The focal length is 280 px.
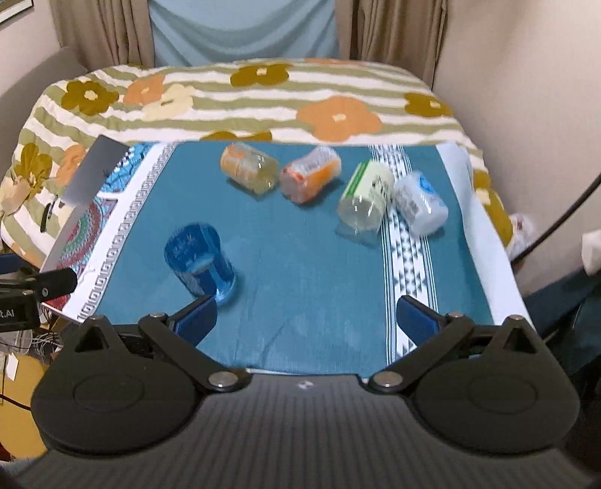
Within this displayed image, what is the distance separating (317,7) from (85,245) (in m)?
1.52

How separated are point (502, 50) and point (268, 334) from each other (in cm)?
113.0

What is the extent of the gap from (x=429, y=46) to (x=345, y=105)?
71.6 centimetres

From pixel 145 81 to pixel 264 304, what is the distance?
1.37m

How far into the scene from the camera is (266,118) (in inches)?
34.68

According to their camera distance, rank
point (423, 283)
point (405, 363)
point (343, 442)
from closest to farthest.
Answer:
point (343, 442), point (405, 363), point (423, 283)

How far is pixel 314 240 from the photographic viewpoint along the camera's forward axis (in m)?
0.38

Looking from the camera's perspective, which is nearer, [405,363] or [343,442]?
[343,442]

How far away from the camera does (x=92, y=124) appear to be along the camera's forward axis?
88.1 cm

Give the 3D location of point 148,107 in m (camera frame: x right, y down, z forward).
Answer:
(-0.671, -0.549, 0.977)

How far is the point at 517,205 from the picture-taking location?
742 mm

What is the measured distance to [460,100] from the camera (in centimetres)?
101.1

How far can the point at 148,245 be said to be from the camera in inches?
14.77

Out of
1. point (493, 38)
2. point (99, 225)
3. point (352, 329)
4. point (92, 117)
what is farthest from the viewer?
point (92, 117)

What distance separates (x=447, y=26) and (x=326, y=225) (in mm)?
1313

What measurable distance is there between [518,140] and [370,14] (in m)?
0.95

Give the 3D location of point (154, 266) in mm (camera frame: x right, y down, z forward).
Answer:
(-213, 44, 355)

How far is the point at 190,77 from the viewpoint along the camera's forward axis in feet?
3.45

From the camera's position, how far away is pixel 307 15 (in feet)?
3.87

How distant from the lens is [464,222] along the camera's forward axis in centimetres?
36.8

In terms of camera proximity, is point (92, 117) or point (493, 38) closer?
point (493, 38)

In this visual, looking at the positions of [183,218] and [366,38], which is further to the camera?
[366,38]

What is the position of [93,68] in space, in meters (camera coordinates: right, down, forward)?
(-1.311, -1.036, 1.124)
